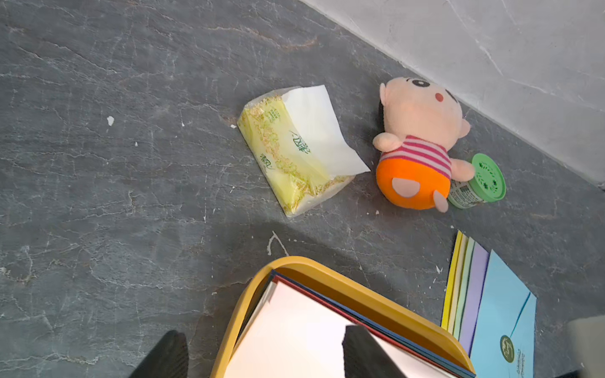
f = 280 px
estimated depth of the point at (412,296) ... 37 centimeters.
camera depth of the point at (468,318) ... 40 centimeters.
farther of the point at (288,83) and the point at (56,163) ... The point at (288,83).
more distant: the point at (125,341) or the point at (159,99) ... The point at (159,99).
true distance the point at (125,341) to the point at (412,296) ... 32 centimeters.
depth of the point at (563,242) ... 58 centimeters.
straight-line distance the point at (563,242) to the point at (288,83) ... 57 centimeters.
